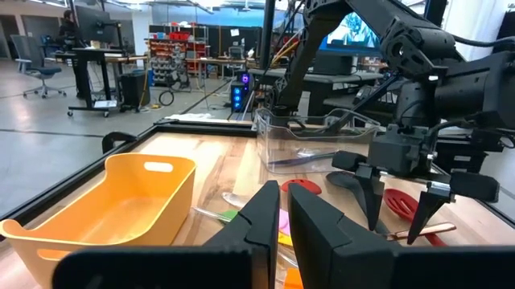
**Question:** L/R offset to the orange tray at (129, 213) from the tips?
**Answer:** 21.0 cm to the left, roughly.

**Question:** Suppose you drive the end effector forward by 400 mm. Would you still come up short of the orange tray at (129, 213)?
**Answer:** No.

